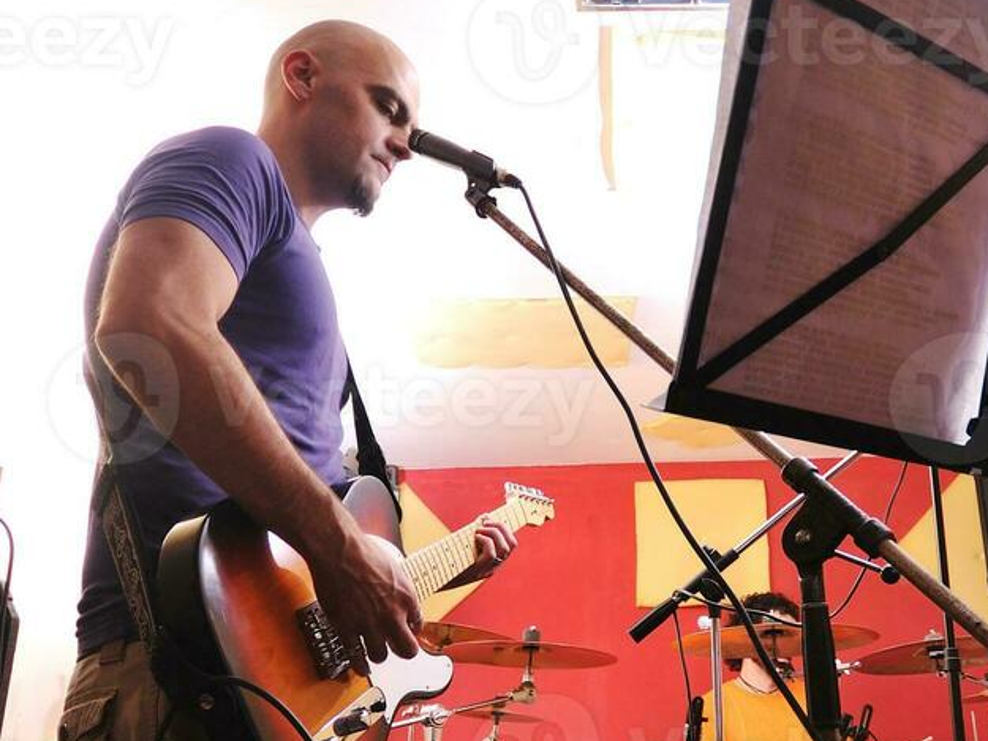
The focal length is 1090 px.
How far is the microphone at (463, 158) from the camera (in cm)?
168.8
